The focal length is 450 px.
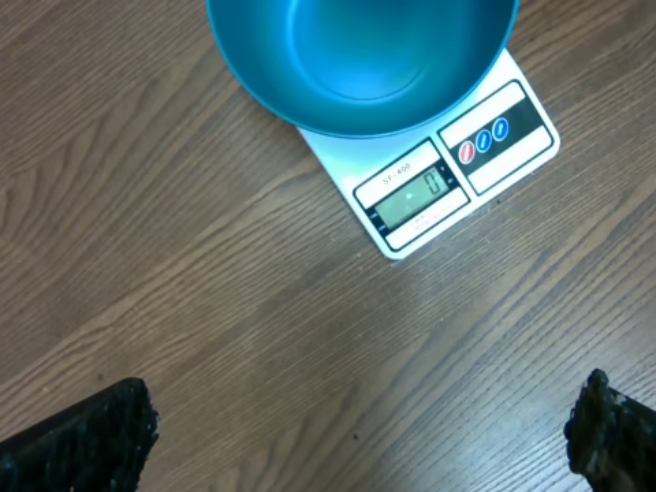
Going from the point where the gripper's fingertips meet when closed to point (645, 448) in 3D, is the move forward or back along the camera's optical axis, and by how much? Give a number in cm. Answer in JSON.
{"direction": "back", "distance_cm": 2.5}

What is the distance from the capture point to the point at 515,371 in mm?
329

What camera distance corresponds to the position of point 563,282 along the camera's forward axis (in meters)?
0.322

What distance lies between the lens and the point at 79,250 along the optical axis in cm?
36.8

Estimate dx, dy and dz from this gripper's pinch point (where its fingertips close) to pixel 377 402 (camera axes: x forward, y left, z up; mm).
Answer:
(249, -31, -88)

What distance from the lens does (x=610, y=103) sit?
0.312 metres

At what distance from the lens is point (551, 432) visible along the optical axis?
1.073 feet

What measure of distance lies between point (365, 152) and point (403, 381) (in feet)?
0.580

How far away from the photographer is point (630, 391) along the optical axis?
0.318 meters

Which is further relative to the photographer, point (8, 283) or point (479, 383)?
point (8, 283)

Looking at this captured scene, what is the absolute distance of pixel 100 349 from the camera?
0.369 metres

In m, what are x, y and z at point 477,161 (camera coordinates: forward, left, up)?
(0.310, -0.108, 0.060)

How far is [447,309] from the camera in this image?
33.4 cm

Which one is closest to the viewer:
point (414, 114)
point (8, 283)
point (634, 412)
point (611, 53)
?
point (634, 412)

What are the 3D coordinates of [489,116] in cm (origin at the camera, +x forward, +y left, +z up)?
(30.5, -11.5, 9.2)

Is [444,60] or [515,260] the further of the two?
[515,260]

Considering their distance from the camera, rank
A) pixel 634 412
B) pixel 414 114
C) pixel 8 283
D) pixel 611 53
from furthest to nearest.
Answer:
pixel 8 283 > pixel 611 53 > pixel 414 114 > pixel 634 412

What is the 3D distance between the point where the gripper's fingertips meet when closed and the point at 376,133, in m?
0.177

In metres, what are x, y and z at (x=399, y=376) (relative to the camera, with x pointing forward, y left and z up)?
(0.340, -0.056, -0.101)

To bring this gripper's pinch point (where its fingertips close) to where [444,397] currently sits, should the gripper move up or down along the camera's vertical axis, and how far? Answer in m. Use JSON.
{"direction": "down", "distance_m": 0.083}

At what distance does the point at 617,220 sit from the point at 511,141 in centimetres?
10.4

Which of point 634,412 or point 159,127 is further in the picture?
point 159,127

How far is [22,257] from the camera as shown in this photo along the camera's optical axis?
37.4 centimetres

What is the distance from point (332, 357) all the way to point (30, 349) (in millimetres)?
243

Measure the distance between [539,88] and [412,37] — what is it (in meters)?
0.106

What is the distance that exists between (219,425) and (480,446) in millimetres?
206

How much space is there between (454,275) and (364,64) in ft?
0.543
